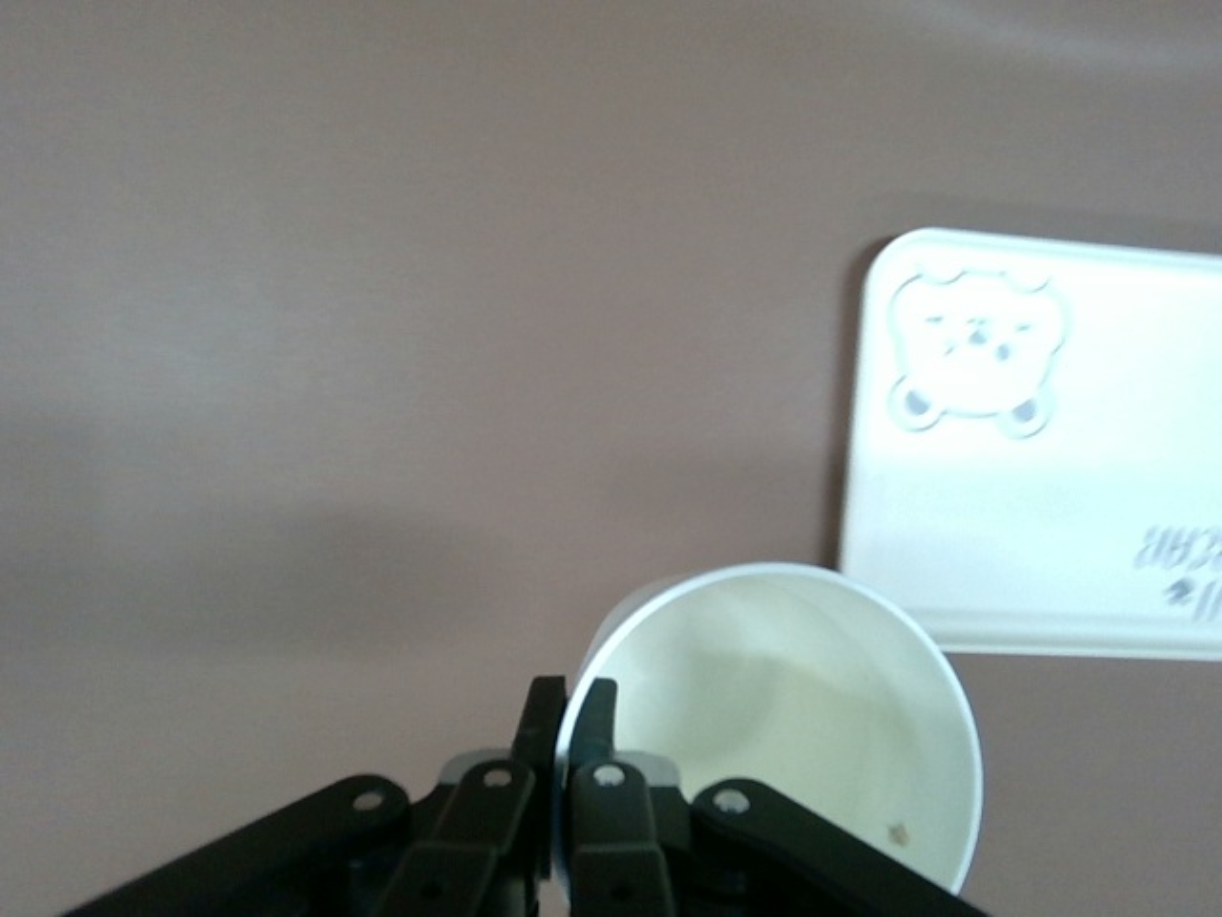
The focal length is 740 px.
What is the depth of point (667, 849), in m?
0.107
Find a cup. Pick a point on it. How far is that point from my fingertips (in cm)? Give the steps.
Where the fingertips would meet: pixel (570, 746), depth ≈ 16.4 cm
Cup: pixel (783, 677), depth ≈ 19.7 cm
Forward = object depth − fingertip depth = 19.7 − 16.4 = 3.3 cm
Right of the fingertips ≈ 5.5 cm
Down from the fingertips ≈ -0.6 cm
Distance = √(forward² + right² + down²) = √(3.3² + 5.5² + (-0.6)²) = 6.4 cm
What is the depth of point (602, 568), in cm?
38.8
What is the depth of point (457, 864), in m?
0.090
